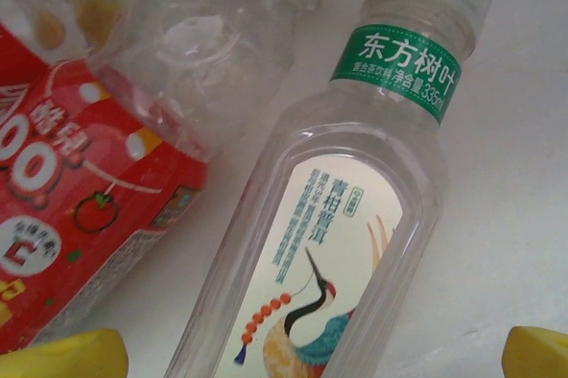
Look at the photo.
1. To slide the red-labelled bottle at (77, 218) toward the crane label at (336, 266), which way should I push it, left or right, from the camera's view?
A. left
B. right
B
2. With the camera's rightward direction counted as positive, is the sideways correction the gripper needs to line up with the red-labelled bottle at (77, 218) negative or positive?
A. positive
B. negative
B
